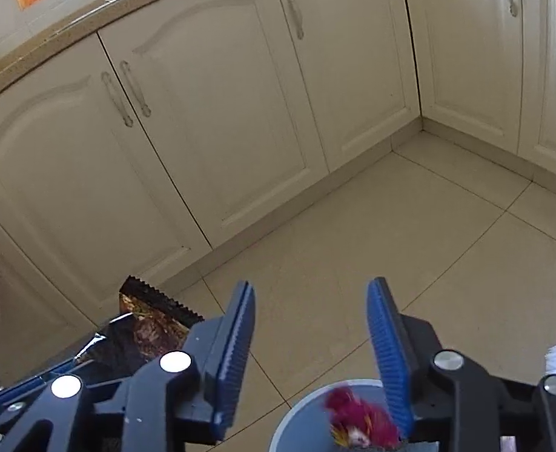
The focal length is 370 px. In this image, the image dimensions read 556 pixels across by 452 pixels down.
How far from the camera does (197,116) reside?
82.7cm

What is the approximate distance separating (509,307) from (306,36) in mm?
820

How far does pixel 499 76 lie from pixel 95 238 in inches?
44.76

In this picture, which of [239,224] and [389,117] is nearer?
[239,224]

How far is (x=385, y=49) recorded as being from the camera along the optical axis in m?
0.990

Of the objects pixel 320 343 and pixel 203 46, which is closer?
pixel 203 46

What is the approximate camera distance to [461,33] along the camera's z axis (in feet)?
2.784

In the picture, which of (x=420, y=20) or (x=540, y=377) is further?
(x=420, y=20)

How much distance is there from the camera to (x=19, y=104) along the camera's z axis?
60.2 cm

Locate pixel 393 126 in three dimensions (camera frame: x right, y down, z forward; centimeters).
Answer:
(38.5, -32.8, 117.7)

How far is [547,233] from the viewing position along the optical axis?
0.804 meters

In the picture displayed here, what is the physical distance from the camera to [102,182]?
79.0 cm

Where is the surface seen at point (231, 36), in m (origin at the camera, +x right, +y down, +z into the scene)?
(-0.112, -0.422, 0.760)

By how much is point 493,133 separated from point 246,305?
3.683 ft

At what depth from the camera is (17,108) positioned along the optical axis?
1.976ft

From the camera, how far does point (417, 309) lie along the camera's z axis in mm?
812

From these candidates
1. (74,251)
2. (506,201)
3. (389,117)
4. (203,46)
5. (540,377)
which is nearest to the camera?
(540,377)

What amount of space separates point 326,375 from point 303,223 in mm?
485

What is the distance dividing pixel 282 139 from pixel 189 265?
43.1 centimetres

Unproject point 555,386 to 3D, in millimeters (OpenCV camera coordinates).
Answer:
(59, 37, 60)

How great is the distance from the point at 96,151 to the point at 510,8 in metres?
1.027

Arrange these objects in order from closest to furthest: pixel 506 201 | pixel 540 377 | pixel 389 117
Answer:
pixel 540 377, pixel 506 201, pixel 389 117

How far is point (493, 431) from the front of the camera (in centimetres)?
5.3
